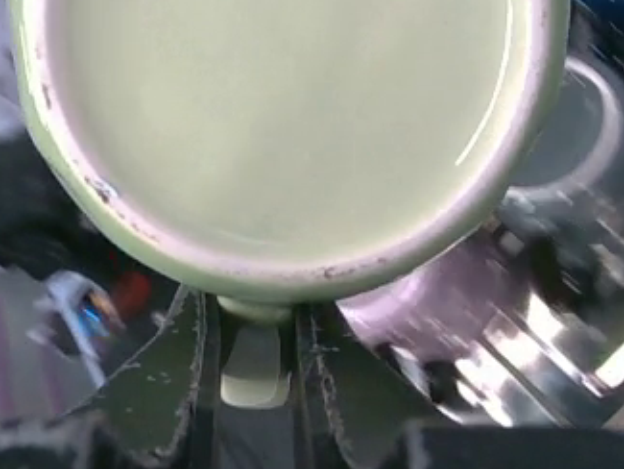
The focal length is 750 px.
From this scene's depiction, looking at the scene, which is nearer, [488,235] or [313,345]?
[313,345]

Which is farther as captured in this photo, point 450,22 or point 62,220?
point 62,220

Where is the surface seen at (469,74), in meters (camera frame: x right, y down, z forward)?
(0.021, -0.022, 0.102)

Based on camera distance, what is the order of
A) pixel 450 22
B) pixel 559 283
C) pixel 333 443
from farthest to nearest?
pixel 559 283 → pixel 450 22 → pixel 333 443

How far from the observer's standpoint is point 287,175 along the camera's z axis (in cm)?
10.4

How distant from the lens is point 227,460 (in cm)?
49.2

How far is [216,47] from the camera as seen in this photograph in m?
0.101

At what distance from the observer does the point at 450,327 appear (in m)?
0.402

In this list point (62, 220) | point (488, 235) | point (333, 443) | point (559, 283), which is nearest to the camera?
point (333, 443)

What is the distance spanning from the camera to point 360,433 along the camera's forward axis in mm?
74

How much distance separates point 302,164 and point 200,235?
0.68 inches

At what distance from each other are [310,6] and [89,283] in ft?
1.771

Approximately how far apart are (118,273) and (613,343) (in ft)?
1.120

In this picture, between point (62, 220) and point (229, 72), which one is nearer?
point (229, 72)

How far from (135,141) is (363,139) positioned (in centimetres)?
3.1

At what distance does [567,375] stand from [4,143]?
0.368m

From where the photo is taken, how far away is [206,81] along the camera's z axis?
102mm

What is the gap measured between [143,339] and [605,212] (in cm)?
34.4

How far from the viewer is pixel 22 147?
478mm

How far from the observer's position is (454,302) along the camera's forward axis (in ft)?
1.277

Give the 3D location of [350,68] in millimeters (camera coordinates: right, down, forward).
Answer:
(5, -23, 101)

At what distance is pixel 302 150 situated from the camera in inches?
4.07

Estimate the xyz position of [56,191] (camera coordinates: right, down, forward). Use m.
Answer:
(-0.161, -0.027, 0.466)
